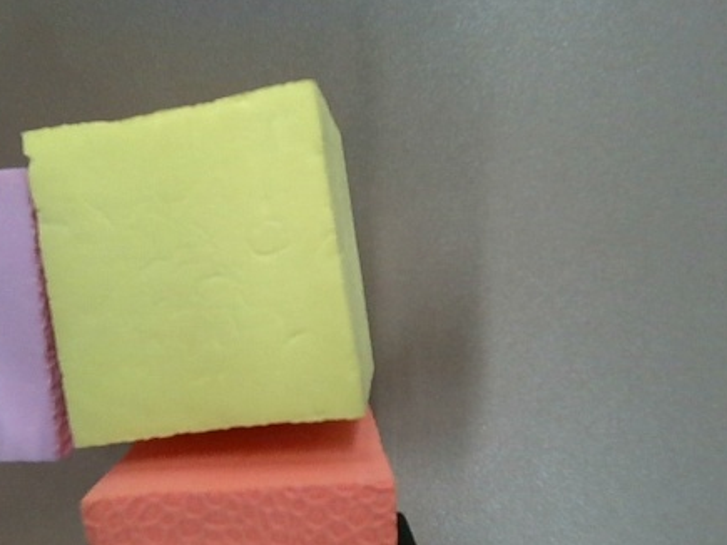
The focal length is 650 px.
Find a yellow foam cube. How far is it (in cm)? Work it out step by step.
Location: (198, 231)
Endpoints: (177, 109), (227, 426)
Apparent span = sqrt((227 - 177)**2 + (426 - 109)**2) = 321 px
Physical span ~ 6.0 cm
Distance from the camera = focal length * physical span / apparent span = 650 * 6.0 / 321 = 12.1 cm
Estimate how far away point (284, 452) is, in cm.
13.0
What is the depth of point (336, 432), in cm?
14.0
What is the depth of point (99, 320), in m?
0.125
